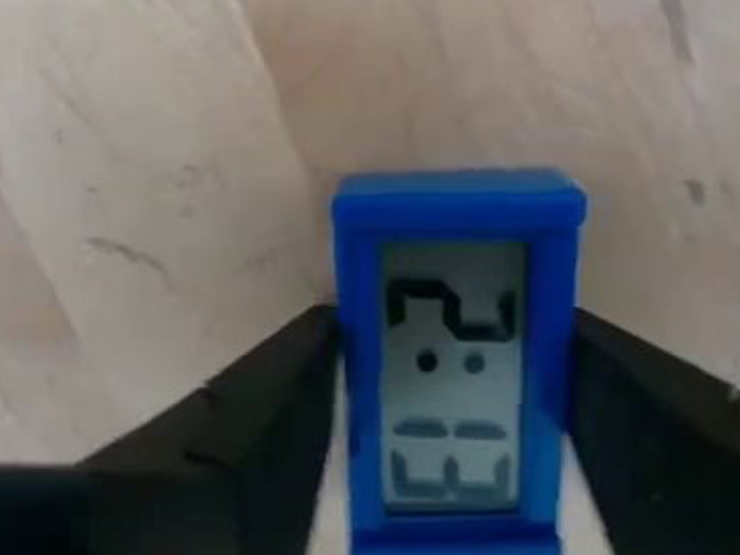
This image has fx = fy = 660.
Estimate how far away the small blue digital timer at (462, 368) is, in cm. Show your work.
Real span ≈ 3.2 cm
Endpoints: (345, 368), (565, 368)
Span in pixels = 565 − 345 = 220 px
Distance from the camera = focal length × real span ÷ span in pixels = 660 × 3.2 ÷ 220 = 9.6 cm
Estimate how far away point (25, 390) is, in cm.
10.6
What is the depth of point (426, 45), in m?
0.092
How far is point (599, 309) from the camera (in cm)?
10.7
